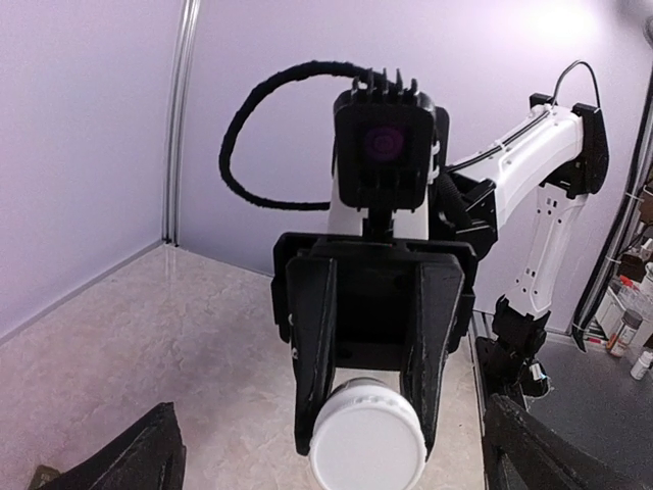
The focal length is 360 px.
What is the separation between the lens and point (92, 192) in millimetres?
575

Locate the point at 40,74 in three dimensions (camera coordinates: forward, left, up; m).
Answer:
(0.379, 0.435, 0.260)

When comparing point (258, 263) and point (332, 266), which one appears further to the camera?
point (258, 263)

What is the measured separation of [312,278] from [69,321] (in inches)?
21.34

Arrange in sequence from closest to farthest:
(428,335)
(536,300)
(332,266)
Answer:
(428,335) → (332,266) → (536,300)

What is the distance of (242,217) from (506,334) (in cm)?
60.2

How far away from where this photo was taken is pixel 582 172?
35.2 centimetres

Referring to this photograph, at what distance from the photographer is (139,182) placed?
707 millimetres

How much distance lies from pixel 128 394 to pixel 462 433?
451 millimetres

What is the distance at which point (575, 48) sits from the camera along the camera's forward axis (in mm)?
512

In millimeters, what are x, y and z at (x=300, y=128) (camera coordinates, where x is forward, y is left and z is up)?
(709, 55, 239)

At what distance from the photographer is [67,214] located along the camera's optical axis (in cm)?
52.5

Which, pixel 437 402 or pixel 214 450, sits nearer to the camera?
pixel 437 402

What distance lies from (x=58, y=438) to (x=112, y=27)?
2.121 ft

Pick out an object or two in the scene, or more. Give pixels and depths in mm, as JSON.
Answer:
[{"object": "white bottle", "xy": [367, 446], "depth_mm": 79}]

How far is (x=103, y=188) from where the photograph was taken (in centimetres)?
60.2

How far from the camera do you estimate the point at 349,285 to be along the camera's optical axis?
163mm

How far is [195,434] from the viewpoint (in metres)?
0.366
